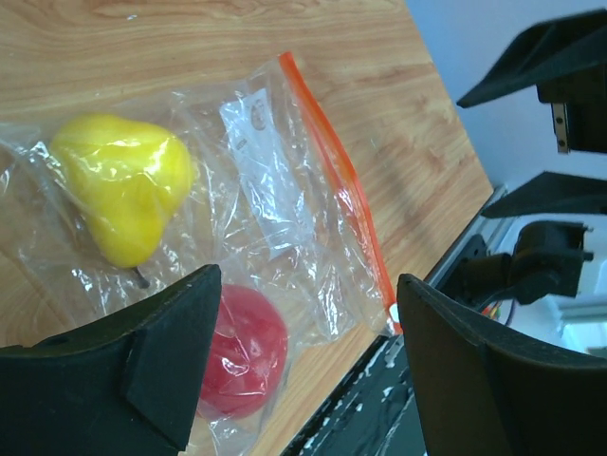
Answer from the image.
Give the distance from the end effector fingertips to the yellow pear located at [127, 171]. Distance is 12cm.
